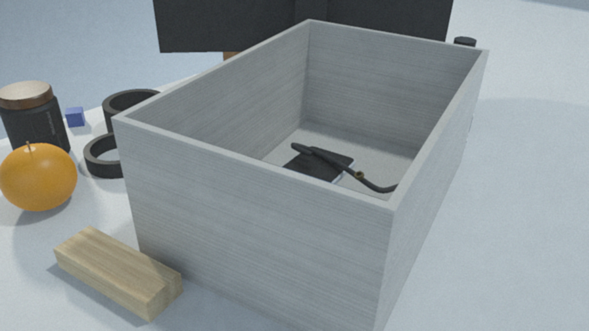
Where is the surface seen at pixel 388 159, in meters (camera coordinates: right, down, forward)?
(0.137, -0.008, 0.672)

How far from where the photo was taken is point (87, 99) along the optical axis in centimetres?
232.7

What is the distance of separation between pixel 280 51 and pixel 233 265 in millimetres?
322

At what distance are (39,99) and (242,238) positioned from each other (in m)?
0.38

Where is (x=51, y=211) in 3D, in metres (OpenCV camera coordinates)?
(-0.297, 0.056, 0.561)

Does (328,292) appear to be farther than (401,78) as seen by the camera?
No

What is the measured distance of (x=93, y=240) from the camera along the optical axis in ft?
1.57

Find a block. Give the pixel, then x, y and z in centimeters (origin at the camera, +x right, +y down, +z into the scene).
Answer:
[75,117], at (-34.9, -7.7, 73.2)

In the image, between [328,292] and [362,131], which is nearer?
[328,292]

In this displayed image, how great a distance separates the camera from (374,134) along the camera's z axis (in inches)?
28.23

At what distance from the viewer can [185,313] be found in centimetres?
43.7

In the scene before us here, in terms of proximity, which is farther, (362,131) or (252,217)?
(362,131)

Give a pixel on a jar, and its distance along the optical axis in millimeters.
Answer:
[32, 115], 597 millimeters

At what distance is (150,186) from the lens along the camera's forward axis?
0.42 meters

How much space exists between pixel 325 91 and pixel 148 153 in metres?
0.38

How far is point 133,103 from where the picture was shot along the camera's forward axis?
0.76 meters

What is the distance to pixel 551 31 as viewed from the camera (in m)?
1.26

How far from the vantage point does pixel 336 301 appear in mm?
373

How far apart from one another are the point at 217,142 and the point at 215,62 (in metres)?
2.37
